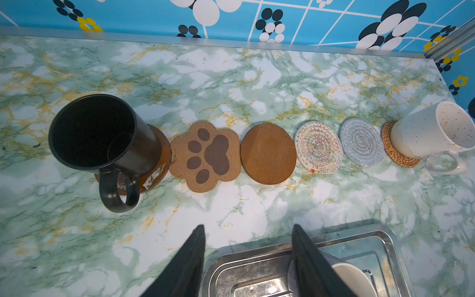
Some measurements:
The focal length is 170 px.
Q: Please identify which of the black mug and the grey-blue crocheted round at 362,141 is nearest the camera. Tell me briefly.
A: The black mug is closer to the camera.
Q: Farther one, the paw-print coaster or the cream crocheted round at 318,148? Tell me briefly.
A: My answer is the cream crocheted round.
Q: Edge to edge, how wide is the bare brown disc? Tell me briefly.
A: It measures about 10.9 cm.
